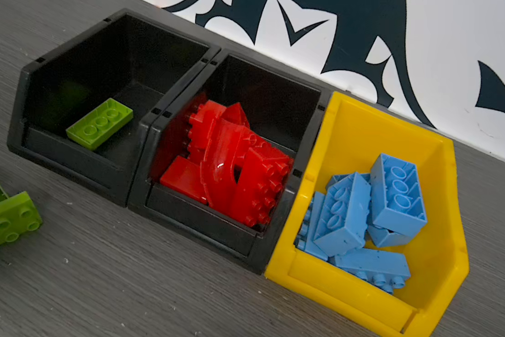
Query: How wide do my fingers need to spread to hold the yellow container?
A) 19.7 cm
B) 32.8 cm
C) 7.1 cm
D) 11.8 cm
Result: D
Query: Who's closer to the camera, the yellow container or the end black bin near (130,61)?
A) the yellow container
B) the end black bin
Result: A
